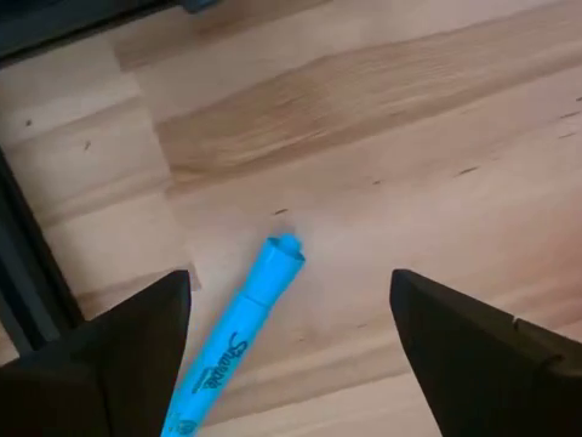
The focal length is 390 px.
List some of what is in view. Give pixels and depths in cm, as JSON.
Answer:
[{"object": "light blue marker", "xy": [232, 346], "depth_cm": 15.4}]

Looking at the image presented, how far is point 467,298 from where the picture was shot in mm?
88

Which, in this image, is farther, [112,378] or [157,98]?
[157,98]

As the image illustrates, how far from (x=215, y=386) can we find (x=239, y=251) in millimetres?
56

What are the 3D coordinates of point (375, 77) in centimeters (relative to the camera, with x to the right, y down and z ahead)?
(3.1, -5.3, 15.0)

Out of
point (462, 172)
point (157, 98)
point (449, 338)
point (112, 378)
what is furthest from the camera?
point (462, 172)

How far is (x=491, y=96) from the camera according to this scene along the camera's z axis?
0.156m

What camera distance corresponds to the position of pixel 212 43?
0.140 metres

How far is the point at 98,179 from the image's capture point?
0.481 feet

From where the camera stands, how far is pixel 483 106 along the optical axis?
15.7 centimetres

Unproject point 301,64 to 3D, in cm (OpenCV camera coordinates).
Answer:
(0.4, -5.6, 14.5)

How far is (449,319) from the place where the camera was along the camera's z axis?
8.2 cm

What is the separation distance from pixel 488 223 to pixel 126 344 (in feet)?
0.504

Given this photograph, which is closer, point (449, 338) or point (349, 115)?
point (449, 338)

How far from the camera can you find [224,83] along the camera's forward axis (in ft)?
0.472

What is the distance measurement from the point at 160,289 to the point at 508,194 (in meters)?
0.145

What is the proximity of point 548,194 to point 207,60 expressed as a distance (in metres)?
0.147

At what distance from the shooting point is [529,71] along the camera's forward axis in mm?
155
